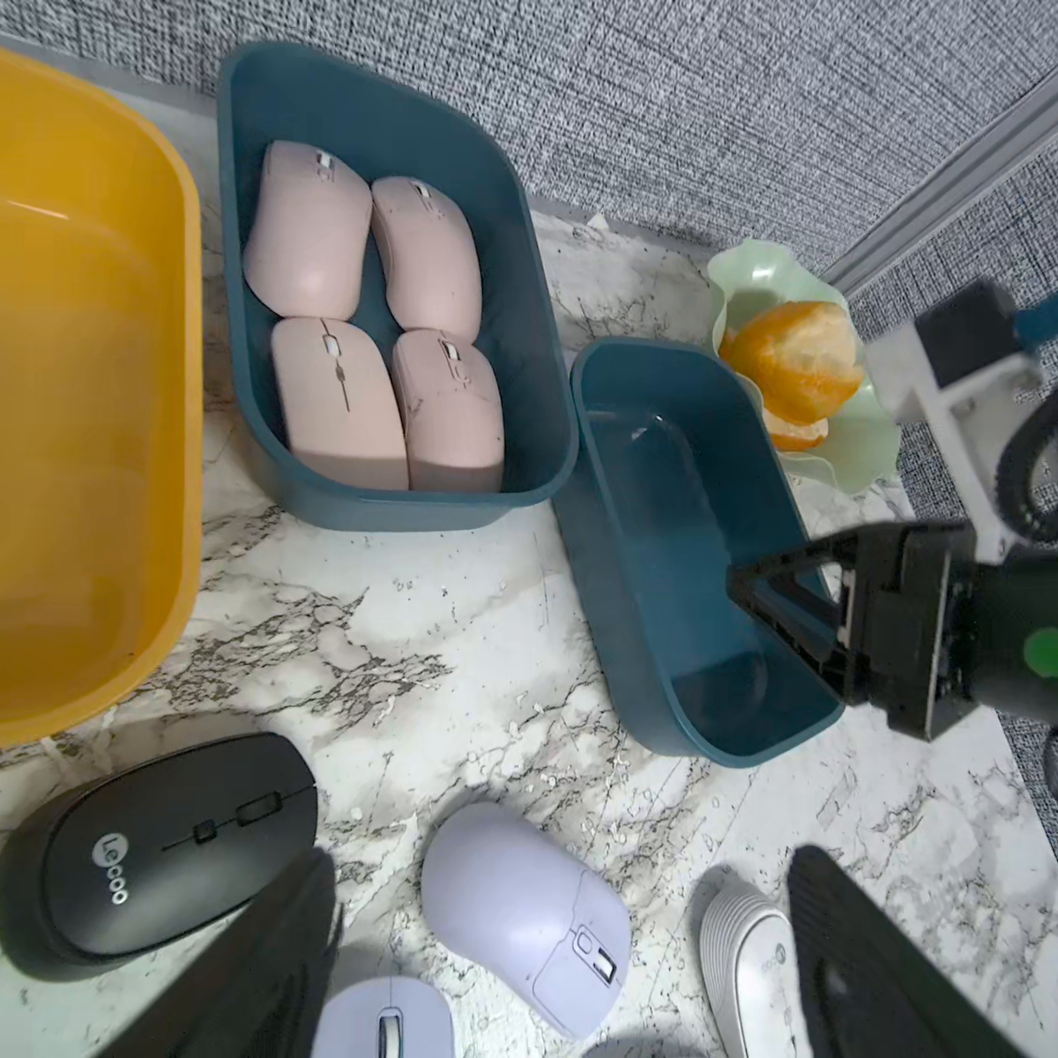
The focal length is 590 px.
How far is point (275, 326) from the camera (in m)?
0.307
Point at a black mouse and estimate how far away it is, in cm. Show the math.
Position in the image: (141, 853)
Endpoints: (117, 773), (189, 932)
Apparent size = √((189 − 117)² + (932 − 773)²) = 175 px
Real size ≈ 5.5 cm
Depth = focal length × real size / apparent size = 590 × 5.5 / 175 = 18.5 cm
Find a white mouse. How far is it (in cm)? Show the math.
Position in the image: (517, 909)
Endpoints: (431, 842), (623, 985)
Apparent size = √((623 − 431)² + (985 − 842)²) = 239 px
Real size ≈ 10.5 cm
Depth = focal length × real size / apparent size = 590 × 10.5 / 239 = 25.9 cm
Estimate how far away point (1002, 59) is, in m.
0.506
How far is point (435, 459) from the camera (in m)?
0.302
